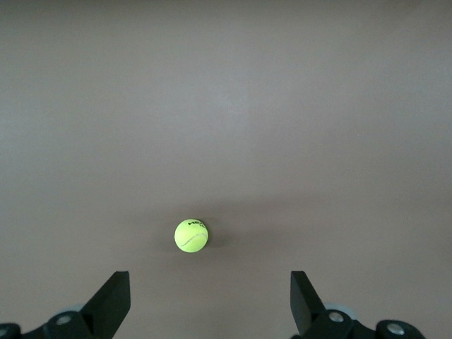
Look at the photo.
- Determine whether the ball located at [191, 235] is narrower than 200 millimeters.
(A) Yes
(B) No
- (A) Yes
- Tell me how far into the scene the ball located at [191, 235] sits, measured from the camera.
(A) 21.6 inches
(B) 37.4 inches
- (A) 21.6 inches
